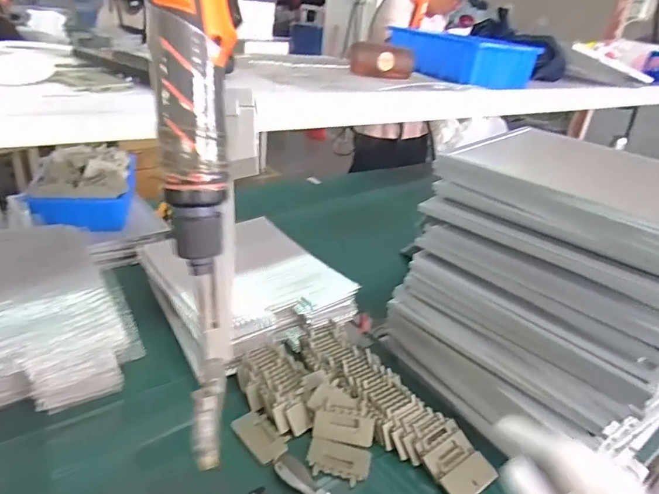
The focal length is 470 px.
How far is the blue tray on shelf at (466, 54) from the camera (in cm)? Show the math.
Edge pixels: (388, 41), (535, 66)
Actual size ≈ 28.2 cm
Size in the image = √((535 - 388)² + (66 - 41)²) = 149 px
Depth = focal length · actual size / size in the image = 470 · 28.2 / 149 = 89.0 cm
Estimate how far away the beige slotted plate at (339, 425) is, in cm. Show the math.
Edge pixels: (313, 418), (374, 432)
Actual size ≈ 9.2 cm
Size in the image = √((374 - 313)² + (432 - 418)²) = 63 px
Depth = focal length · actual size / size in the image = 470 · 9.2 / 63 = 68.6 cm
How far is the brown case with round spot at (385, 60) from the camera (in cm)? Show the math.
Edge pixels: (349, 57), (414, 64)
Actual size ≈ 10.4 cm
Size in the image = √((414 - 349)² + (64 - 57)²) = 65 px
Depth = focal length · actual size / size in the image = 470 · 10.4 / 65 = 75.2 cm
